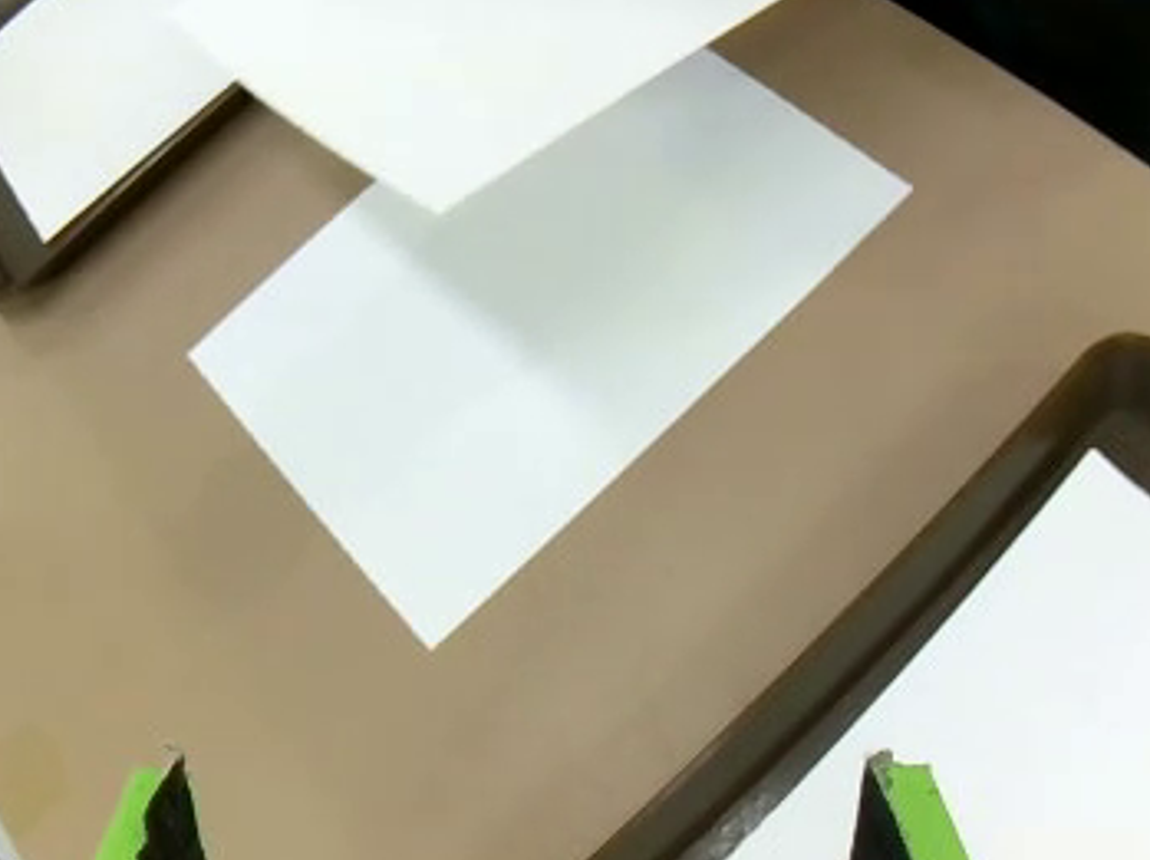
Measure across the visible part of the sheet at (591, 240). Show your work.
True size: about 29.2 cm
Edges: (308, 502), (758, 86)
Apparent size = sqrt((758 - 308)^2 + (502 - 86)^2) = 613 px
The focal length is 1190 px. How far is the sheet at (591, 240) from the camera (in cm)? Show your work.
Distance from the camera = focal length * true size / apparent size = 1190 * 29.2 / 613 = 56.7 cm
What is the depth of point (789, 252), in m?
0.516
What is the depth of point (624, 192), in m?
0.550
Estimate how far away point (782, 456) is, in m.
0.482
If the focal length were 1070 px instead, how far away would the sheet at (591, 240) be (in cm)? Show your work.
Distance from the camera = focal length * true size / apparent size = 1070 * 29.2 / 613 = 51.0 cm
